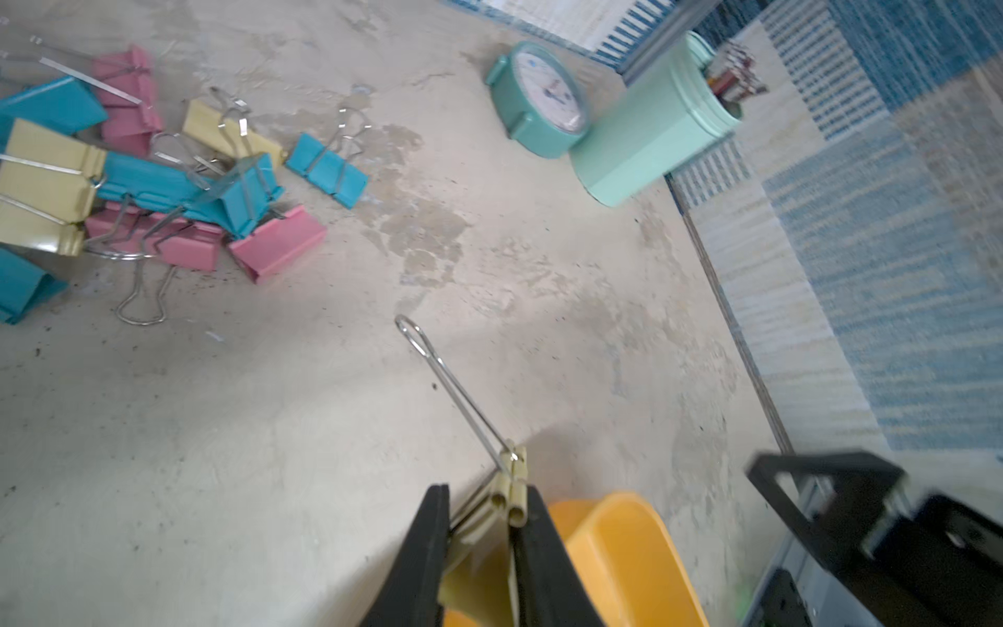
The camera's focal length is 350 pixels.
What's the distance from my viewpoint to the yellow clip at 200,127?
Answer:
About 21.6 cm
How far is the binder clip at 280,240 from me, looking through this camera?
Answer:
About 21.4 cm
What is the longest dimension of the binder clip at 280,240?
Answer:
About 5.2 cm
